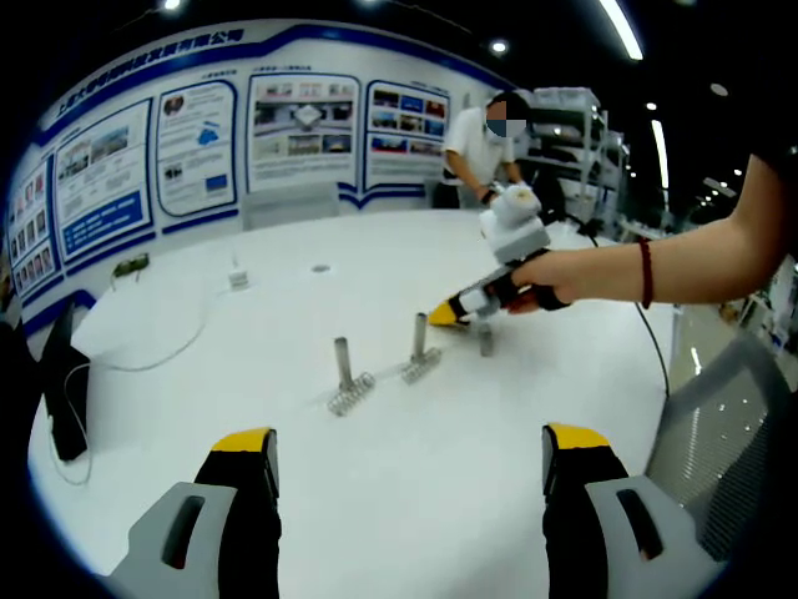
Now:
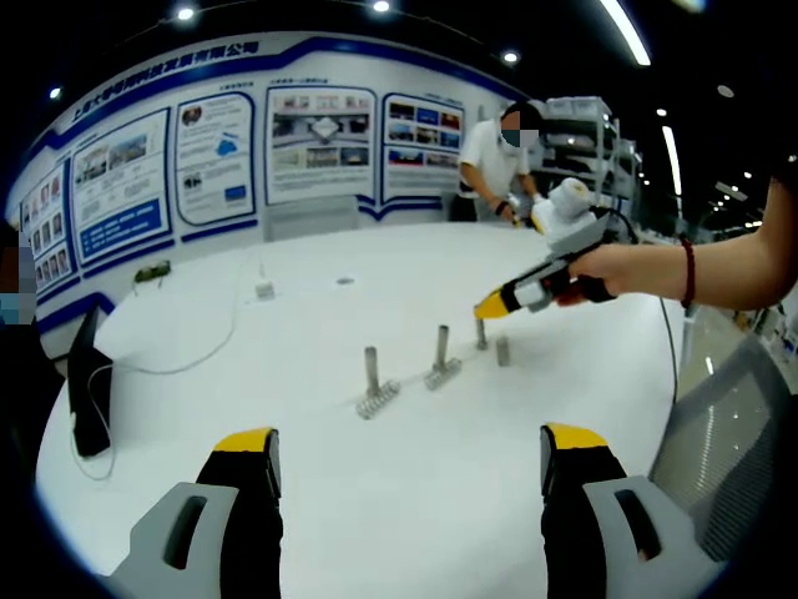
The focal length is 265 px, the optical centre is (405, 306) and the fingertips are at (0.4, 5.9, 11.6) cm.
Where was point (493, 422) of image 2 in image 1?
[475, 418]
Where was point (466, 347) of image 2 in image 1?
[446, 336]
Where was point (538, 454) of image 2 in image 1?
[539, 454]
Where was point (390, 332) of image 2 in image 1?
[366, 322]
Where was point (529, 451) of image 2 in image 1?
[515, 449]
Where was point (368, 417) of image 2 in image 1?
[341, 413]
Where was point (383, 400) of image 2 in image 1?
[356, 395]
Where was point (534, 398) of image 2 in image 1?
[518, 392]
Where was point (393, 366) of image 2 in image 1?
[367, 357]
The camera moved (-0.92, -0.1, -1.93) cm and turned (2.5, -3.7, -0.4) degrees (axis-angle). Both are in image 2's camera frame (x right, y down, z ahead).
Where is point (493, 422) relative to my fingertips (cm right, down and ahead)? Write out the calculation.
In image 1: (475, 418)
Lens distortion: too large to triangulate
Estimated depth ≈ 23.3 cm
Right of the camera ≈ 8.6 cm
Down from the camera ≈ 11.4 cm
Offset = (right, down, depth) − fingertips = (8.6, 11.4, 23.3) − (0.4, 5.9, 11.6) = (8.2, 5.5, 11.7) cm
If I closed now, would that point be between the fingertips? no
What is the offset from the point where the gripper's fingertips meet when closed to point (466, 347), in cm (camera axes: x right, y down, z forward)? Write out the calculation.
In image 1: (446, 336)
Lens distortion: small
Without the rotation = (446, 336) rotated by (-2.5, 3.7, 0.4) degrees = (464, 349)
Shift in x = 464 − 466 = -2 px, too small to triangulate
Estimated depth ≈ 35.1 cm
Right of the camera ≈ 8.4 cm
Down from the camera ≈ 5.6 cm
Offset = (right, down, depth) − fingertips = (8.4, 5.6, 35.1) − (0.4, 5.9, 11.6) = (8.0, -0.3, 23.5) cm
If I closed now, would that point be between the fingertips? no
